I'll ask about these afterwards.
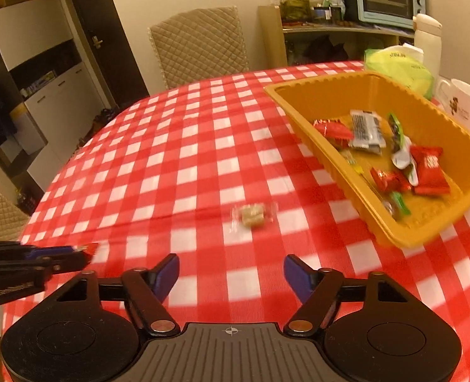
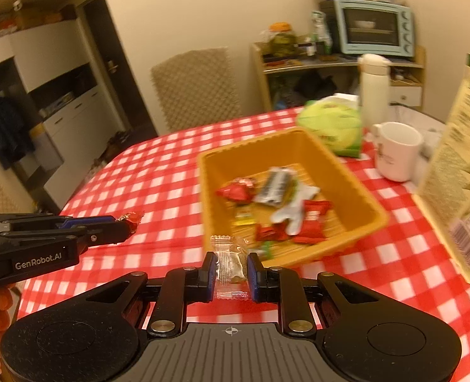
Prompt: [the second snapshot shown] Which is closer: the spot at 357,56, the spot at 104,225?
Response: The spot at 104,225

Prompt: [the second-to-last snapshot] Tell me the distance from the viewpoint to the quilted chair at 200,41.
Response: 94 centimeters

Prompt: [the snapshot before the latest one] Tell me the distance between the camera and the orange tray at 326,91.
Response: 31 centimeters

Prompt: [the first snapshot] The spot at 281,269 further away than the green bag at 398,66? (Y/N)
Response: N

